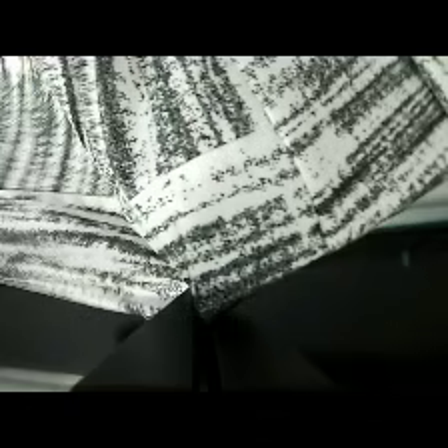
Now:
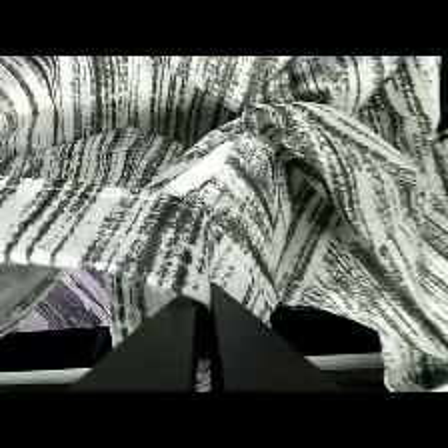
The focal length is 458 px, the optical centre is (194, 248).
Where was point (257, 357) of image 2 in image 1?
on the gripper
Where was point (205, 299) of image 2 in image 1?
moved
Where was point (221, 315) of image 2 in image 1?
on the gripper
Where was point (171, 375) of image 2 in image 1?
on the gripper
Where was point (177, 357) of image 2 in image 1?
on the gripper
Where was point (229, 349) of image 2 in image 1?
on the gripper
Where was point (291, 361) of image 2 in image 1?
on the gripper
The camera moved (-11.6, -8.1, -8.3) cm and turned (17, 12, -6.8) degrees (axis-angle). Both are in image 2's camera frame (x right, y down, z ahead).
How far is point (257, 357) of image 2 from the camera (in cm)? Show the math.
Match in image 1: it moves with the camera, so can't triangulate
Estimated depth ≈ 10.6 cm
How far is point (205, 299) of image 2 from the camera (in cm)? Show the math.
Match in image 1: it moved, so can't triangulate
Estimated depth ≈ 14.2 cm
